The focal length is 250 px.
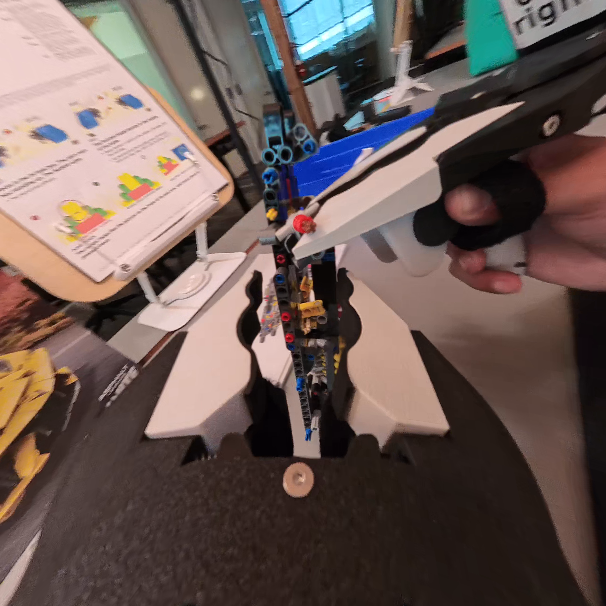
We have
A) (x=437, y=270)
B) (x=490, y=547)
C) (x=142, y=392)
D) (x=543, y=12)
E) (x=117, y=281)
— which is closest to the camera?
(x=490, y=547)

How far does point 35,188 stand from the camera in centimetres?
32.5

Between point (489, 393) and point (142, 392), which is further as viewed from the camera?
point (489, 393)

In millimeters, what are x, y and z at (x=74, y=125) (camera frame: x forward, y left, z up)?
(361, 324, 251)

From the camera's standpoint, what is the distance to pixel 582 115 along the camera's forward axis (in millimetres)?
87

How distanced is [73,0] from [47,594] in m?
5.173

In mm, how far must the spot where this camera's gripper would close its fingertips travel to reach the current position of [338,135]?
784

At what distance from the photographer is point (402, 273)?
33.7 centimetres

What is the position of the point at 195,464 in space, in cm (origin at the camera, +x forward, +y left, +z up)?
(5.2, 2.2, -3.3)

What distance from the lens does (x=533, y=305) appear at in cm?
24.2

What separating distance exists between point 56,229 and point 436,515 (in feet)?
1.532

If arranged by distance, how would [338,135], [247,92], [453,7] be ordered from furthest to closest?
[247,92]
[453,7]
[338,135]

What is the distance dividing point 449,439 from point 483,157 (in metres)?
0.097

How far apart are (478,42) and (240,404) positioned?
131.7 centimetres

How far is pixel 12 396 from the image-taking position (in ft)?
0.849

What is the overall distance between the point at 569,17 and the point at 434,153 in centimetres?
9.9

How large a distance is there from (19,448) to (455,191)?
431 millimetres

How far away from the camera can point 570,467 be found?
160mm

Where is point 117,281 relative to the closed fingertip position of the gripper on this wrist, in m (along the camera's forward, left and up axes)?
(0.211, 0.265, 0.017)

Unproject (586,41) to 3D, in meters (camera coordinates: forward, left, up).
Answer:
(0.100, -0.112, 0.103)

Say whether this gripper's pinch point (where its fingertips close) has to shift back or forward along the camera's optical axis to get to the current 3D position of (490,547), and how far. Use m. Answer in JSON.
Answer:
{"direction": "back", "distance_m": 0.111}

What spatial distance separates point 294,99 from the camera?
381.2 centimetres

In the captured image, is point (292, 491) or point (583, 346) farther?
point (583, 346)

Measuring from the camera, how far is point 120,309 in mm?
2032

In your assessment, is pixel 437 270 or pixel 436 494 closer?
pixel 436 494

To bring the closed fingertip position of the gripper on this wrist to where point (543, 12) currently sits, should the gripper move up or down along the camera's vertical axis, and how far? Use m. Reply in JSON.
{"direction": "up", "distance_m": 0.119}

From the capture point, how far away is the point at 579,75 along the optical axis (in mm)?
89
